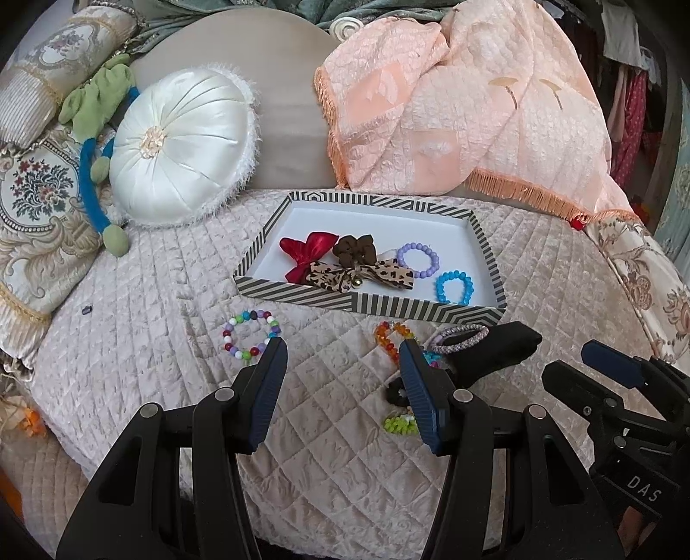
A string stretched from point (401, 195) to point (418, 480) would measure 20.2 inches.
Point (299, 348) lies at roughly 10.8 inches from the camera.
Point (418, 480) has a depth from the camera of 6.8 inches.
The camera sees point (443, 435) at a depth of 2.5 inches.
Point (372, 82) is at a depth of 16.2 inches.
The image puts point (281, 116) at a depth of 19.4 inches.
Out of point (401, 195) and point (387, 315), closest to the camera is point (387, 315).
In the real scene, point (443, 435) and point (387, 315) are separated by 9.4 inches, point to point.
